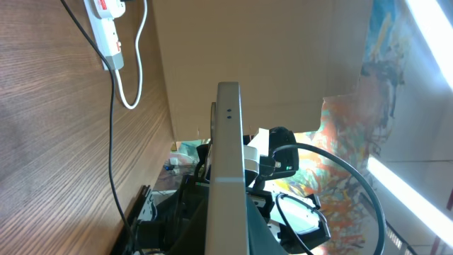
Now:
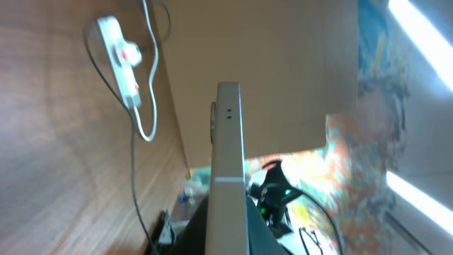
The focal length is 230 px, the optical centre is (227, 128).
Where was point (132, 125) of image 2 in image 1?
[112, 89]
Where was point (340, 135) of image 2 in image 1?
[330, 117]
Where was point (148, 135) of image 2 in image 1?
[132, 103]
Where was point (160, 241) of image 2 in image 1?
[139, 218]
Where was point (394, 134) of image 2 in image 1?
[382, 120]
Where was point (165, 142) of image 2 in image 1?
[150, 111]
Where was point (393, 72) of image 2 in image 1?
[392, 57]
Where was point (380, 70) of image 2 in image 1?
[379, 54]
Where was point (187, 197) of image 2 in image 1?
[172, 166]
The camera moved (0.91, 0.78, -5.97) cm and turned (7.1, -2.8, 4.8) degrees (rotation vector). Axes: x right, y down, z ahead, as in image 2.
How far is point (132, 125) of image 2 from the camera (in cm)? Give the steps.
In image 1: (112, 89)
Lens distortion: small
Corrected for the turn = (112, 89) rotated by (-7.1, 2.8, -4.8) degrees = (125, 127)
Parallax in x = 125 - 132 = -7 px, too small to triangulate
Estimated depth ≈ 58.2 cm
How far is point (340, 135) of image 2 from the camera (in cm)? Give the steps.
In image 1: (330, 117)
Lens distortion: small
Corrected for the turn = (330, 117) rotated by (-7.1, 2.8, -4.8) degrees = (344, 136)
Parallax in x = 344 - 340 = 4 px, too small to triangulate
Estimated depth ≈ 262.8 cm
